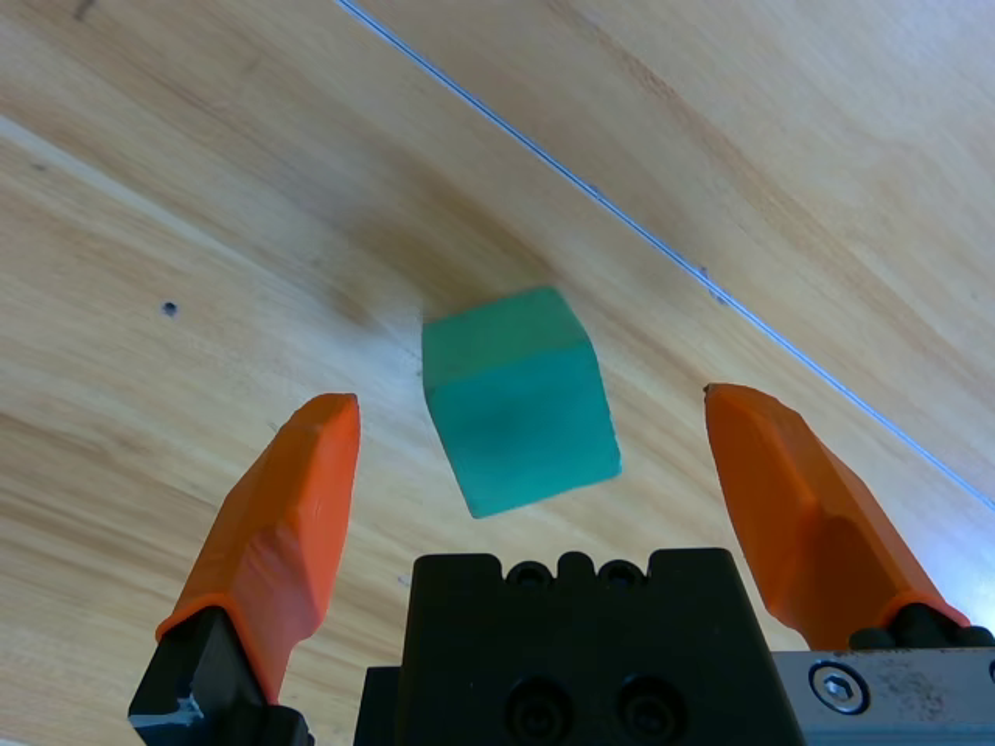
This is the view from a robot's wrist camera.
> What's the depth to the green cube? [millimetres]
142 mm
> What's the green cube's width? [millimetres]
40 mm
